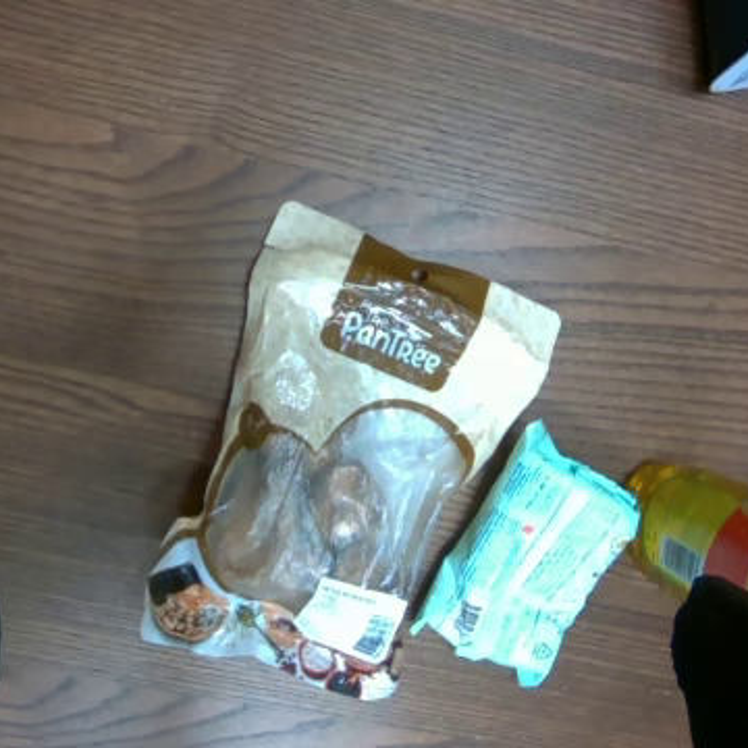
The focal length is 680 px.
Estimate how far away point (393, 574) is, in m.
0.334
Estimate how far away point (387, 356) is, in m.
0.337
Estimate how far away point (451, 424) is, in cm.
34.6
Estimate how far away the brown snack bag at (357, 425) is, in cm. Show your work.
Physical size: about 21.5 cm
Edge pixels: (263, 659), (423, 262)
Size in pixels = sqrt((423 - 263)^2 + (659 - 262)^2) = 428 px
Depth = focal length * physical size / size in pixels = 680 * 21.5 / 428 = 34.2 cm
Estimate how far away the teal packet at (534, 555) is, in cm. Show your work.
Physical size: about 11.6 cm
Edge pixels: (472, 657), (588, 468)
Size in pixels = sqrt((588 - 472)^2 + (657 - 468)^2) = 222 px
Depth = focal length * physical size / size in pixels = 680 * 11.6 / 222 = 35.5 cm
